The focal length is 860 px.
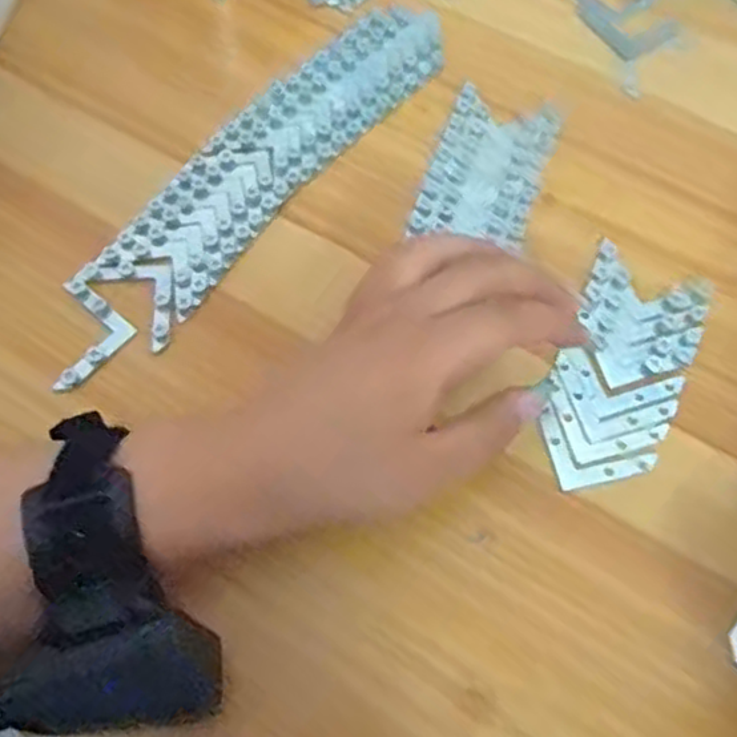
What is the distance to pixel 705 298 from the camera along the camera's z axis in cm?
38.7

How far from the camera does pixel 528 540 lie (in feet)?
1.121

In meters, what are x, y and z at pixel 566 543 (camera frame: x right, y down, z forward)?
(0.077, 0.068, 0.342)

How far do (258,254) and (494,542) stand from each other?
165mm

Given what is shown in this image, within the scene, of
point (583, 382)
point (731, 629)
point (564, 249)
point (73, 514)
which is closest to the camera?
point (73, 514)

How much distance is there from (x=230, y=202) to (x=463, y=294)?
0.149 meters

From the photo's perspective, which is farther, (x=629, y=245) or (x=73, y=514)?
(x=629, y=245)

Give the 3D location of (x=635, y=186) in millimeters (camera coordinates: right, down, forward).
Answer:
(127, -87, 410)

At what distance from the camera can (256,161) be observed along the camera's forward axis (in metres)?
0.416

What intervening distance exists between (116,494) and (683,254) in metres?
0.275

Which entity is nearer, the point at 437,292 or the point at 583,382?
the point at 437,292

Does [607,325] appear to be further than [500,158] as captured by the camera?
No

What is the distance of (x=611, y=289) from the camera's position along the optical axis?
0.386 meters

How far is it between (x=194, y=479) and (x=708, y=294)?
242mm

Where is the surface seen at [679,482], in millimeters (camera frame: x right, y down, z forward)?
(125, 45, 353)

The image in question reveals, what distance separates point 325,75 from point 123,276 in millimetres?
150

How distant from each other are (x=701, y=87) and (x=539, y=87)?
0.080 metres

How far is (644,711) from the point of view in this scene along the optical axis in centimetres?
32.3

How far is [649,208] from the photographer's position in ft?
1.339

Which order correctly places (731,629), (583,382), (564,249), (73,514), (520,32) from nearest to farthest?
(73,514)
(731,629)
(583,382)
(564,249)
(520,32)

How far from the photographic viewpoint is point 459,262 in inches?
12.69

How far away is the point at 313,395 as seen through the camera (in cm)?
29.4

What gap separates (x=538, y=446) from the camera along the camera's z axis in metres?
0.355
